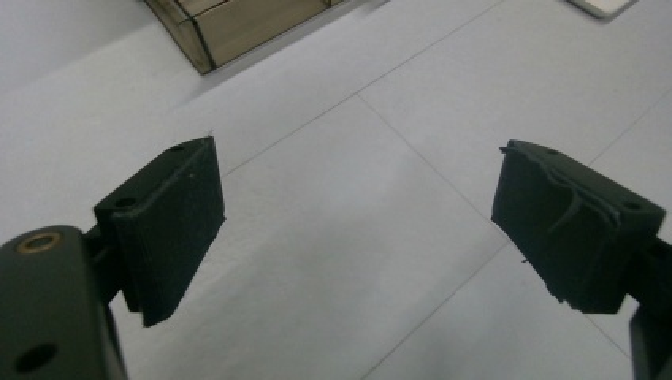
the spot at pixel x=544, y=211 distance from viewpoint: 8 cm
depth reading for the spot at pixel x=598, y=41: 18 cm
farther from camera (the spot at pixel x=481, y=265 vs the spot at pixel x=121, y=114): The spot at pixel x=121, y=114
the spot at pixel x=203, y=49 range from camera: 16 cm
camera range to the spot at pixel x=57, y=154: 15 cm
